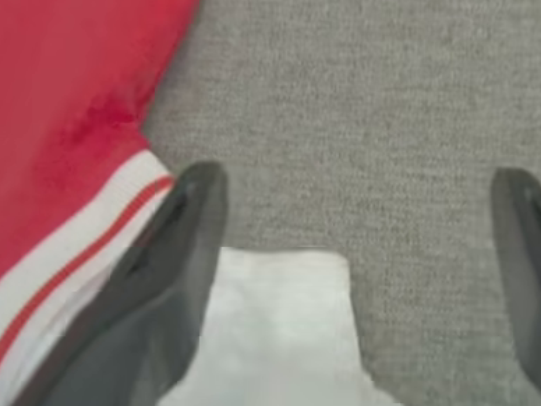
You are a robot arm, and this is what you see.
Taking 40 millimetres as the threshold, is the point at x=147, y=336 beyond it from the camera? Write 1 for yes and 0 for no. 1
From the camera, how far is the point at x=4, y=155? Around 184 millimetres.
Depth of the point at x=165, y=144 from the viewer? Around 192 millimetres.
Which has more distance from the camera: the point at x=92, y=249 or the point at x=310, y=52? The point at x=310, y=52.
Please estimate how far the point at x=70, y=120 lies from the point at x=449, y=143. Around 100 millimetres.
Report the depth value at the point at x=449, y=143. Around 176 millimetres.
